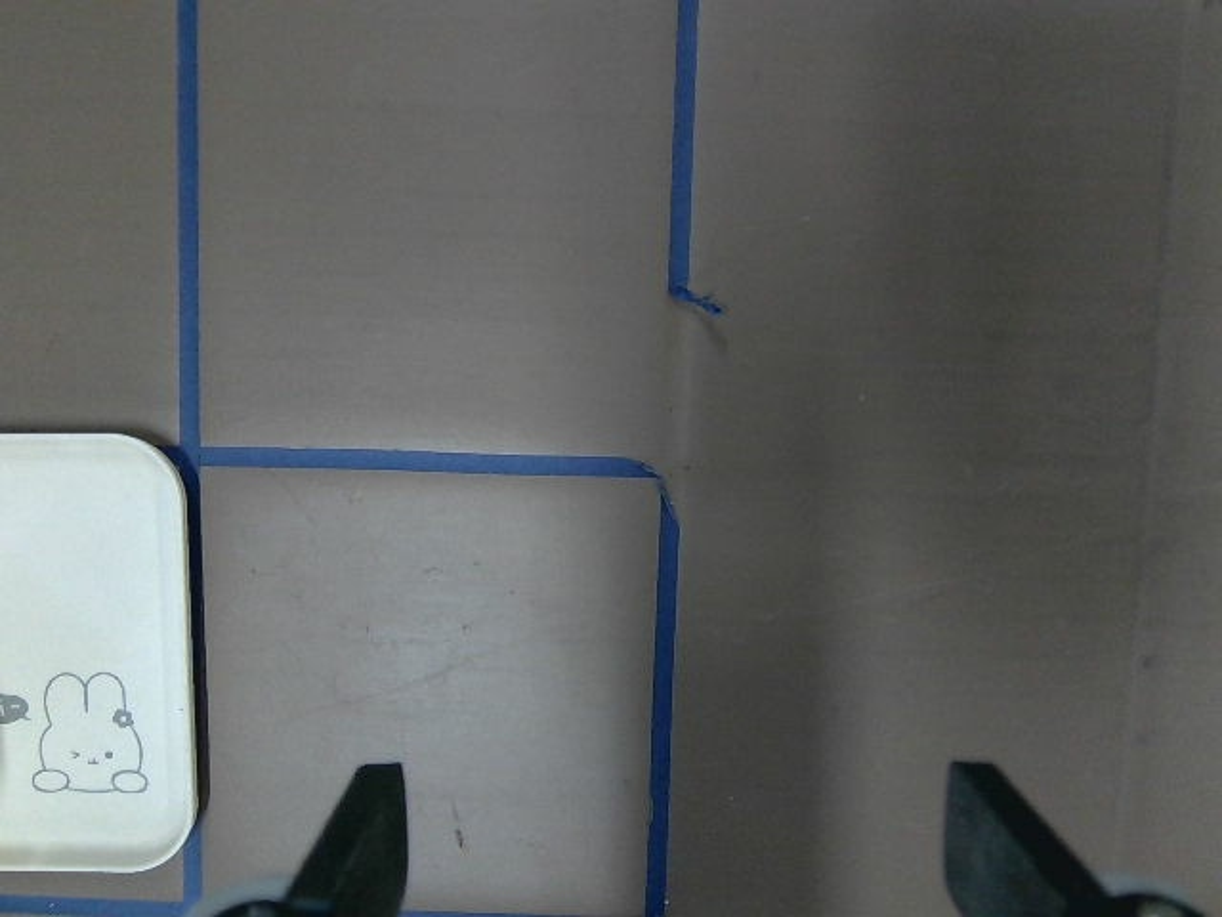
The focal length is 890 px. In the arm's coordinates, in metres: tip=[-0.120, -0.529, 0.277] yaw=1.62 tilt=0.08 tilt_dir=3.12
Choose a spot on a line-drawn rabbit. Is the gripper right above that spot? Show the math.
Line-drawn rabbit: pixel (90, 749)
Spot straight below the gripper: (642, 559)
Error right in the picture: about -0.284 m
Error up in the picture: about -0.092 m
Picture right, in the arm's axes = (cos(yaw), sin(yaw)) = (cos(1.62), sin(1.62)) = (-0.049, 0.999)
Picture up, in the arm's axes = (-sin(yaw), cos(yaw)) = (-0.999, -0.049)
Move = error right * picture right + error up * picture up = -0.284 * (-0.049, 0.999) + (-0.092) * (-0.999, -0.049) = (0.106, -0.279) m
Target = tip + move = (-0.120, -0.529) + (0.106, -0.279) = (-0.014, -0.808) m
Distance to move = sqrt(0.106^2 + (-0.279)^2) = 0.298 m
Lined up (within 0.02 m)? 0.298 >= 0.02, so no
